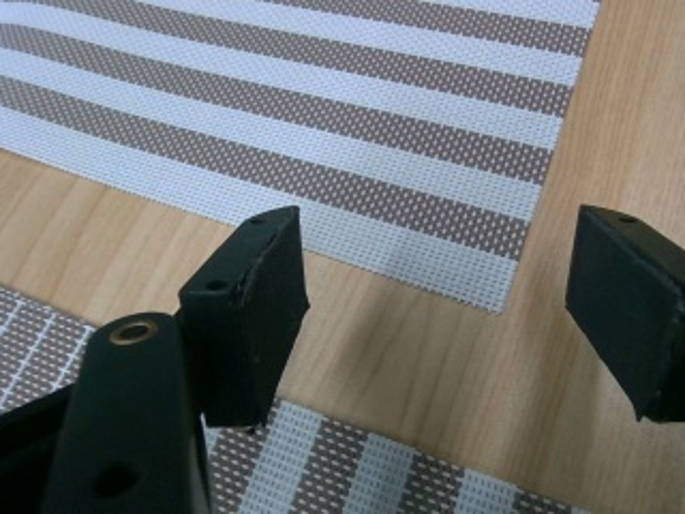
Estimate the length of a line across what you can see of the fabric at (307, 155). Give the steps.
Real span ≈ 16.5 cm
Opposite edges: (26, 155), (549, 155)
Apparent span = 549 - 26 = 523 px
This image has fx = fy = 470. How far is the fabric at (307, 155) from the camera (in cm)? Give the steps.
Distance from the camera = focal length · real span / apparent span = 470 · 16.5 / 523 = 14.8 cm
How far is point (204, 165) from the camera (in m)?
0.140
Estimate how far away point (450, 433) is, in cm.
10.6
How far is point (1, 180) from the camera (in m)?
0.147
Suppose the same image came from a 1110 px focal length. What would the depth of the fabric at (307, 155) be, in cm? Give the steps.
Distance from the camera = focal length · real span / apparent span = 1110 · 16.5 / 523 = 35.0 cm
